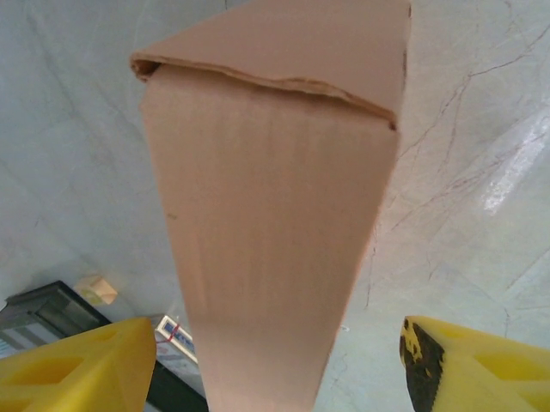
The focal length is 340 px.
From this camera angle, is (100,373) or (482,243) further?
(482,243)

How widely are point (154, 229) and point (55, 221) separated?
0.108 meters

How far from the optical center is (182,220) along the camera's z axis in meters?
0.066

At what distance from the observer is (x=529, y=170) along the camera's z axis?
140 millimetres

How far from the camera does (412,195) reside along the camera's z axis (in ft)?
0.540

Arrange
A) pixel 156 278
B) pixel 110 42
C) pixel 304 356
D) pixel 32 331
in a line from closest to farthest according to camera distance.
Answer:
pixel 304 356, pixel 110 42, pixel 156 278, pixel 32 331

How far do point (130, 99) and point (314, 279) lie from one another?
16.2 cm

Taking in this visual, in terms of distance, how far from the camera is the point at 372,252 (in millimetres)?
197

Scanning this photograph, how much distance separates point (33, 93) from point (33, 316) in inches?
9.97

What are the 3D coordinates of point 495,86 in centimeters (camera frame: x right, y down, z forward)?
(8.4, -4.5, 12.5)

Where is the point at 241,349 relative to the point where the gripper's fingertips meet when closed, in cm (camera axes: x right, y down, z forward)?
(-1.0, 0.4, 0.0)

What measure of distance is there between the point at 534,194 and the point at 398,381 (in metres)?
0.201

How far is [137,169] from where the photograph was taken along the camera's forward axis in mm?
215

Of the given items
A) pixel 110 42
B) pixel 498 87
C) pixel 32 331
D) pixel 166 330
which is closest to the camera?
pixel 498 87

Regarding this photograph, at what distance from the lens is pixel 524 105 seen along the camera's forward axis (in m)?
0.126

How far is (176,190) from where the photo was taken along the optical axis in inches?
2.39

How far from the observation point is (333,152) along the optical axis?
4.6cm

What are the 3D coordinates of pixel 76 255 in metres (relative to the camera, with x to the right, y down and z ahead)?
(-0.185, 0.046, 0.318)

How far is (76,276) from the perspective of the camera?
0.348 meters

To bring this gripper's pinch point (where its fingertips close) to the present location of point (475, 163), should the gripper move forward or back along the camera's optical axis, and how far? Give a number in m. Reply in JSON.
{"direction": "forward", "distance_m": 0.052}

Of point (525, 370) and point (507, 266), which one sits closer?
point (525, 370)

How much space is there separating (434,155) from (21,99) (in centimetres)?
24.0

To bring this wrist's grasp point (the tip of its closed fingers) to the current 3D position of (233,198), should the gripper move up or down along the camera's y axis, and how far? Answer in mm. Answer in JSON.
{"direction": "up", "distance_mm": 37}

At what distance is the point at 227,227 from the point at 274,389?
0.068 metres

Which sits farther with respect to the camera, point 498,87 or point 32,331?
point 32,331

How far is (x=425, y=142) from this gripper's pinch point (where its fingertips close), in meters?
0.106

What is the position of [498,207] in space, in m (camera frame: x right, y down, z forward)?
(0.105, 0.000, 0.154)
